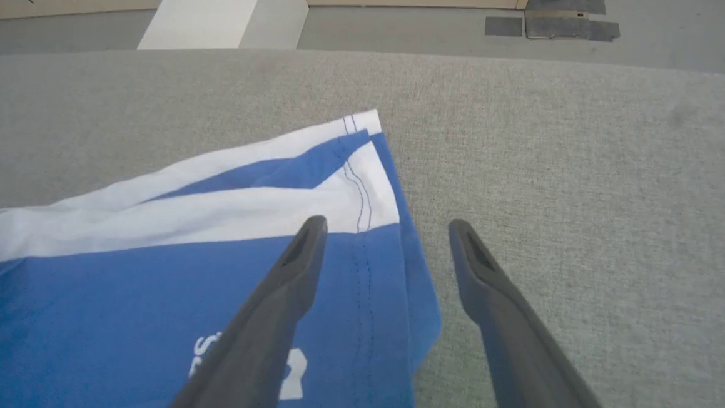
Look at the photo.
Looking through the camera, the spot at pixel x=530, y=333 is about 6.6 cm away.
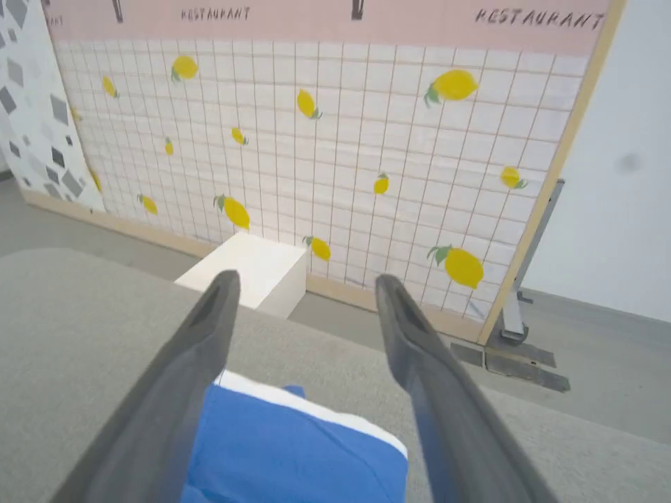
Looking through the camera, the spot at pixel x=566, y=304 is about 92.7 cm away.
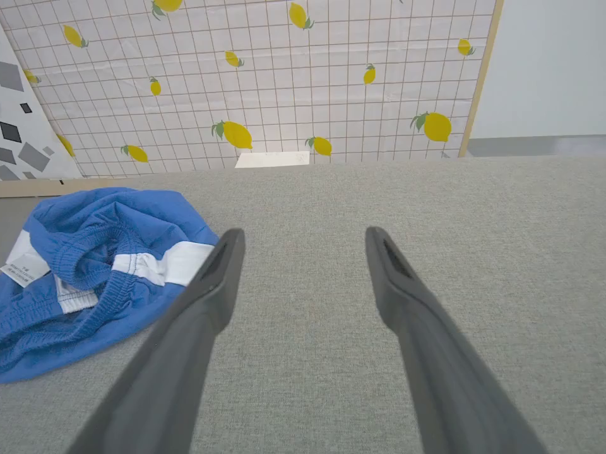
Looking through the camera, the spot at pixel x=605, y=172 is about 37.9 cm away.
